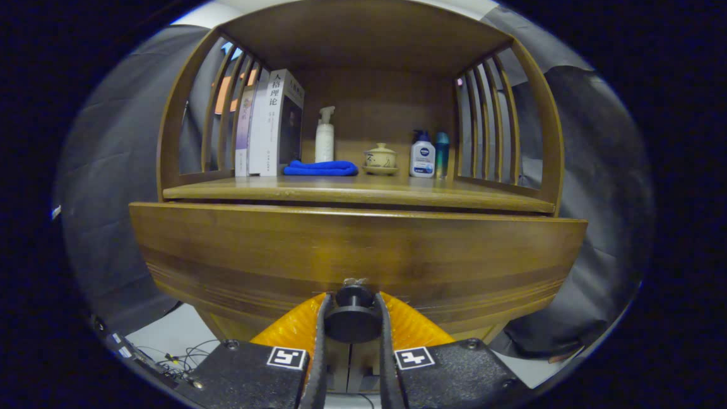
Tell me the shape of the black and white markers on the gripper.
The markers are square.
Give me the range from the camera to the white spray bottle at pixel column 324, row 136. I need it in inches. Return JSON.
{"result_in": 17.9}
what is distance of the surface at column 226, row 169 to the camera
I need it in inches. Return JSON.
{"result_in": 13.1}
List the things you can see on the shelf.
There are thick books, a white pump bottle, a blue cloth, a lidded cup, a white and blue bottle, and a teal bottle.
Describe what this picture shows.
A gripper is in front of a wooden cabinet whose open shelf holds books, bottles, a folded blue cloth and a lidded cup.
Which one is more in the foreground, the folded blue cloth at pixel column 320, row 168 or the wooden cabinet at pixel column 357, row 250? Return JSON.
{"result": "wooden cabinet"}
